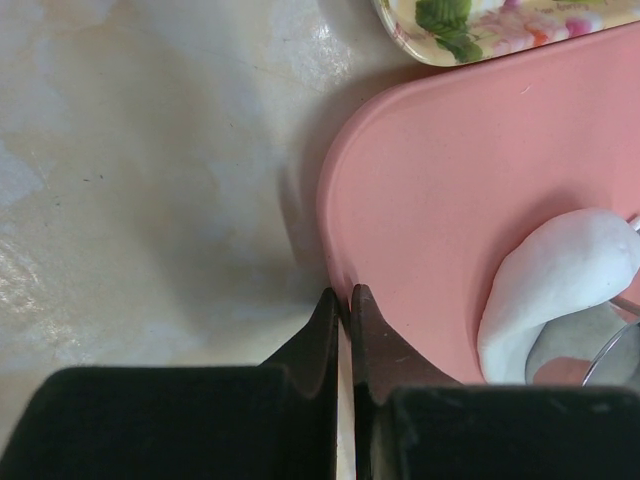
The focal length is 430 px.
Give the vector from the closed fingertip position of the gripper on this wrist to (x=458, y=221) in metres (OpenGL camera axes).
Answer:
(0.041, 0.026, -0.009)

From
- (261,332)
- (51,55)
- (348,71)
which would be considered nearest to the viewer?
(51,55)

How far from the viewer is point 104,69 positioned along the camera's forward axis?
0.10 metres

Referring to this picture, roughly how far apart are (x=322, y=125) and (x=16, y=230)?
0.262ft

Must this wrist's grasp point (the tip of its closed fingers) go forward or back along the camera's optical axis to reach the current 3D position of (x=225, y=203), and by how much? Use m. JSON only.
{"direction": "back", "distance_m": 0.027}

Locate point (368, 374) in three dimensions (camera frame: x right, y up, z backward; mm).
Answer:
(9, -24, -77)

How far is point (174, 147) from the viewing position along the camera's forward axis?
0.364 ft

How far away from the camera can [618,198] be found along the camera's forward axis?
196 mm

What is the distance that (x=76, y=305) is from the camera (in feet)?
0.39

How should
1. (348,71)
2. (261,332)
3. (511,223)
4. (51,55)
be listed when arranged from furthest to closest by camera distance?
1. (511,223)
2. (261,332)
3. (348,71)
4. (51,55)

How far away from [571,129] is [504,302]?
0.242 feet

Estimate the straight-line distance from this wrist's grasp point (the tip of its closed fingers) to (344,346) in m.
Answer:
0.06

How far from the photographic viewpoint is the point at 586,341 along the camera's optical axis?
6.95 inches

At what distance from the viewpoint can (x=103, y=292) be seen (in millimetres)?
119

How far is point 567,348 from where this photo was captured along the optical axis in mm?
182

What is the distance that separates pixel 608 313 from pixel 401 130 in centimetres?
12.6

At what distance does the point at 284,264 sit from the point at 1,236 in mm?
71

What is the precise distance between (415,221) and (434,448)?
124 mm

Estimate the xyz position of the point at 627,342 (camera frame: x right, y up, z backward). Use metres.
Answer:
(0.153, -0.051, -0.204)

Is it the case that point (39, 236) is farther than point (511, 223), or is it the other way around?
point (511, 223)

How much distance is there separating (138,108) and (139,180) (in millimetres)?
18

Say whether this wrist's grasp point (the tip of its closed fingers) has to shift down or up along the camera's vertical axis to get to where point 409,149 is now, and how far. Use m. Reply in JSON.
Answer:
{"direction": "up", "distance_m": 0.048}

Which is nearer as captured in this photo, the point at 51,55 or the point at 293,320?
the point at 51,55

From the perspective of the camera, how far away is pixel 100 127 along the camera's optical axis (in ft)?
0.34

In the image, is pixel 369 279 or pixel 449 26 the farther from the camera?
pixel 369 279

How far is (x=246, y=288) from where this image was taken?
136 millimetres

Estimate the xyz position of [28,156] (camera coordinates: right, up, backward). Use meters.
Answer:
(-0.065, 0.019, -0.100)
